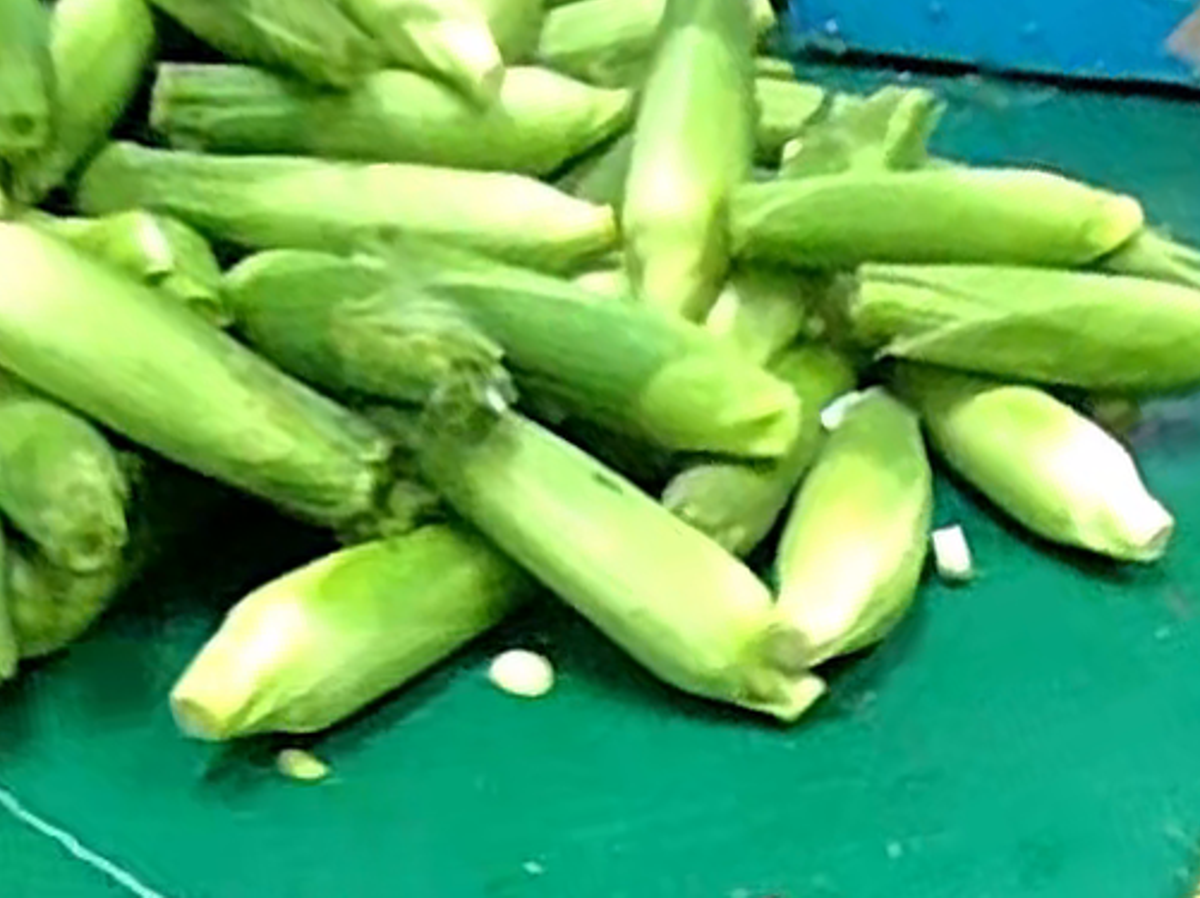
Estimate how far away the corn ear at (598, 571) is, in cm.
72.1
